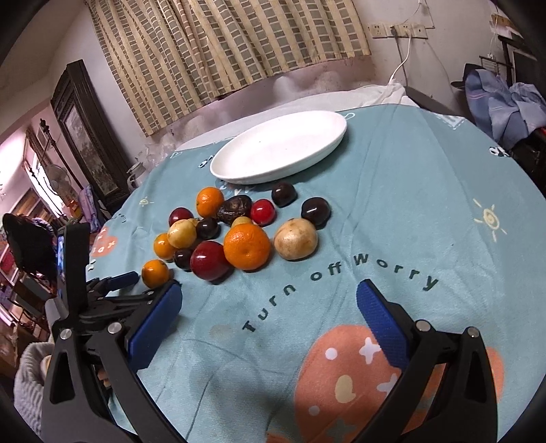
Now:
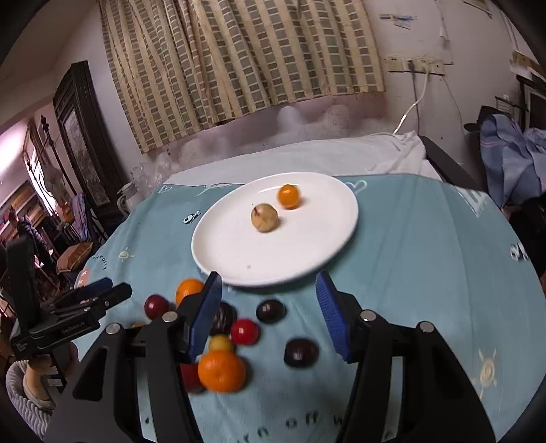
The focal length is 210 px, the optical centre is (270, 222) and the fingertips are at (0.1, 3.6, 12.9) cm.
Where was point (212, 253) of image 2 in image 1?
[228, 169]
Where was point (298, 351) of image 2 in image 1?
[314, 207]
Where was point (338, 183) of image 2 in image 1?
[330, 113]
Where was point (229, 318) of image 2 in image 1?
[248, 206]
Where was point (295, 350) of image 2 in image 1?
[310, 207]
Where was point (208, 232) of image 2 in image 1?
[223, 162]
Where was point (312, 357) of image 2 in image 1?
[327, 213]
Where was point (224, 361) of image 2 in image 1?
[249, 232]
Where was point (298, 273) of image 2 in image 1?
[304, 163]
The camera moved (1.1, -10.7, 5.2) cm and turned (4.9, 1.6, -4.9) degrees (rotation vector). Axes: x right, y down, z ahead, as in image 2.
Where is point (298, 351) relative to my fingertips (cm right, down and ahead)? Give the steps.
Match in image 1: (314, 207)
Lens distortion: too large to triangulate
Depth by eye ≈ 15.5 cm
Right of the camera ≈ 2.4 cm
Down from the camera ≈ 11.1 cm
From the fingertips = (right, down, depth) - fingertips = (2.4, 11.1, 15.5) - (0.1, 3.6, 12.9) = (2.3, 7.5, 2.6) cm
Between the fingers? no
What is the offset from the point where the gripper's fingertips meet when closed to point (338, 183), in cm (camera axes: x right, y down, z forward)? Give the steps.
Match in image 1: (330, 113)
Lens distortion: too large to triangulate
Depth by eye ≈ 32.2 cm
Right of the camera ≈ 11.0 cm
Down from the camera ≈ -6.3 cm
From the fingertips = (right, down, depth) - fingertips = (11.0, -6.3, 32.2) - (0.1, 3.6, 12.9) = (10.9, -9.9, 19.3) cm
Between the fingers? no
